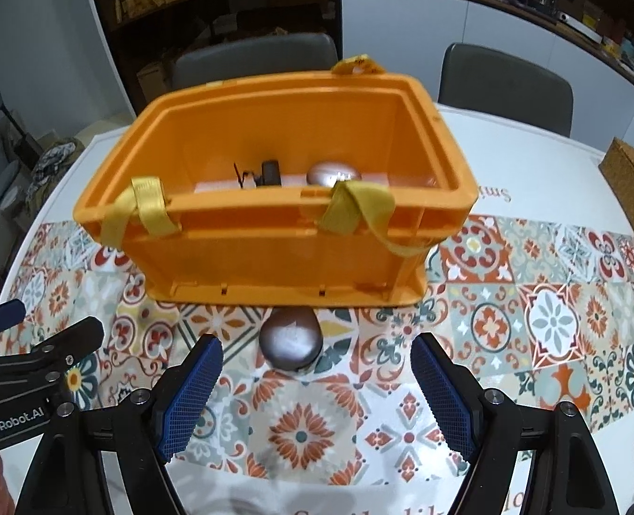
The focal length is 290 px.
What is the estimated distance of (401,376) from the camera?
0.233 metres

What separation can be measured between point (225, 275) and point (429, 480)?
0.260m

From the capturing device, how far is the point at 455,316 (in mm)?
260

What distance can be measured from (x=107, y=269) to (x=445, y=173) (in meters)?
0.398

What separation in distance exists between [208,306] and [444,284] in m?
0.244

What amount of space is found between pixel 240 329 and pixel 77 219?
0.179 m

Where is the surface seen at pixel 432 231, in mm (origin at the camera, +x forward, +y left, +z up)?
(172, -73, 16)

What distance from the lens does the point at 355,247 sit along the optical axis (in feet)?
0.667

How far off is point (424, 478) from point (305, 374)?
0.144m

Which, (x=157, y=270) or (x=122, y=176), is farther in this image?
(x=157, y=270)

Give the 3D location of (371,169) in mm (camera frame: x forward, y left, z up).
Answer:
(344, -67, 109)

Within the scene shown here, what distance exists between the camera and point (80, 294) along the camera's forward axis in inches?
11.57

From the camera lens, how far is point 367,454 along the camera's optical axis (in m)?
0.198

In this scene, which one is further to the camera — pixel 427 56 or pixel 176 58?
pixel 176 58

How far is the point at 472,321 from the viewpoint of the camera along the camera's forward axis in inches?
10.07

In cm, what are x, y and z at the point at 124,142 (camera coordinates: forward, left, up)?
(21.7, 18.5, 11.2)

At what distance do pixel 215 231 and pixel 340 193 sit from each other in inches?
3.43

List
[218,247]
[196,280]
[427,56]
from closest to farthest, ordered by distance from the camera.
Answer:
[218,247] → [196,280] → [427,56]

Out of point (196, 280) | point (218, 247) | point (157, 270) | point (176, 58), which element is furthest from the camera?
point (176, 58)

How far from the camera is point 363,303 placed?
0.258 metres

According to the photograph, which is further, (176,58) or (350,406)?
(176,58)

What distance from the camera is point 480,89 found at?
1.498 ft

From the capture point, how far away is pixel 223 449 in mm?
203
